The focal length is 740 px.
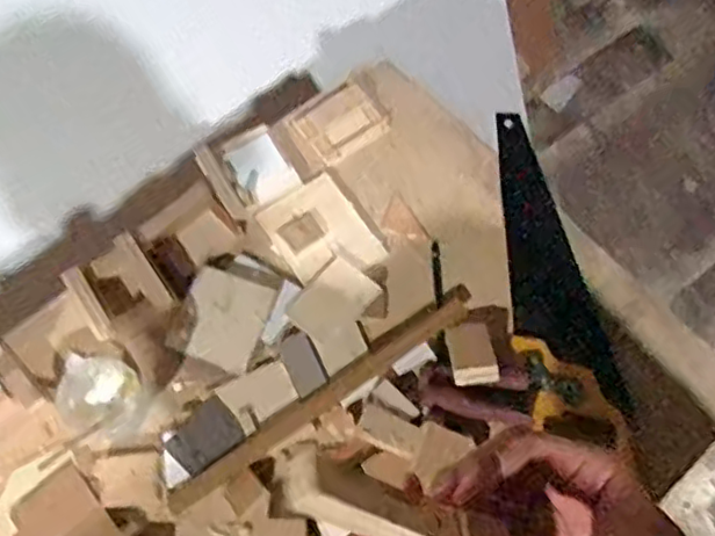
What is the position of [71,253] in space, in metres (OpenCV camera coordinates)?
(-0.454, -0.023, 1.176)

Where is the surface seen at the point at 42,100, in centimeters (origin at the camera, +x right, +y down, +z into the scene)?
(-47.2, -25.1, 110.9)

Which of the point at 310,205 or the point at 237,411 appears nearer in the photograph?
the point at 237,411

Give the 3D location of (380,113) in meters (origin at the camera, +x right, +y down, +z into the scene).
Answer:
(0.025, -0.172, 0.824)

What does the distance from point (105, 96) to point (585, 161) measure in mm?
1083

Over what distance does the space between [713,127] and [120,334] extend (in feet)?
4.80

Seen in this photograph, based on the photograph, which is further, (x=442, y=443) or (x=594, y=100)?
(x=594, y=100)

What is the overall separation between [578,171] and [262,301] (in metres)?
1.21

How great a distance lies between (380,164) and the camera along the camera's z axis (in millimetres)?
803

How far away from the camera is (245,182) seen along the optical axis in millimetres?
775

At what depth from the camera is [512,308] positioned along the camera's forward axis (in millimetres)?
720

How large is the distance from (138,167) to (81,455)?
62.9 centimetres

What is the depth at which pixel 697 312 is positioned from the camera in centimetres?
157.5

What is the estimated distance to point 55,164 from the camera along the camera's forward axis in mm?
1138

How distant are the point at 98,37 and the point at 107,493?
0.76 metres

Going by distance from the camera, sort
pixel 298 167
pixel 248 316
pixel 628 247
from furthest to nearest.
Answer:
pixel 628 247, pixel 298 167, pixel 248 316

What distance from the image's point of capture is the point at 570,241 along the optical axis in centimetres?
75.8

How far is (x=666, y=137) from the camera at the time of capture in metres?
1.64

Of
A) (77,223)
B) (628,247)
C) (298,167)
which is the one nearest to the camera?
(298,167)

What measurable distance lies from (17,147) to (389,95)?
608 millimetres

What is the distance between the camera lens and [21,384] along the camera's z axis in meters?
0.68

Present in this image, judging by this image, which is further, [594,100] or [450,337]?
[594,100]

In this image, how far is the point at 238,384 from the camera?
688 mm
